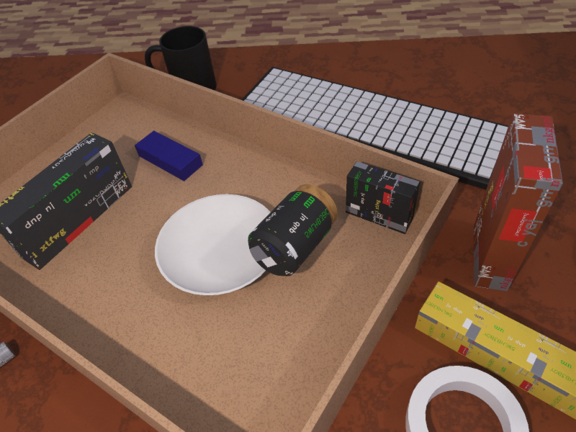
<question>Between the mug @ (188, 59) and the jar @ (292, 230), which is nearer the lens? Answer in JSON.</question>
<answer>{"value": "jar"}</answer>
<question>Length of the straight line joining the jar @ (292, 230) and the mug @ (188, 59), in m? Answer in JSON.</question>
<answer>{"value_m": 0.402}</answer>
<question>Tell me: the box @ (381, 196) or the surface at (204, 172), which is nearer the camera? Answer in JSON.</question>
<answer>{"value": "box @ (381, 196)"}</answer>
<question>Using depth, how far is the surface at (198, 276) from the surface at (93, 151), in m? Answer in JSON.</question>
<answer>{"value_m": 0.216}</answer>
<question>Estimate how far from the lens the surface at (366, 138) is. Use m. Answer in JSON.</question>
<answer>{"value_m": 0.722}</answer>
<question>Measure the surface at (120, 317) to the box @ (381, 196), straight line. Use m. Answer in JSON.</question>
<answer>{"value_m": 0.341}</answer>
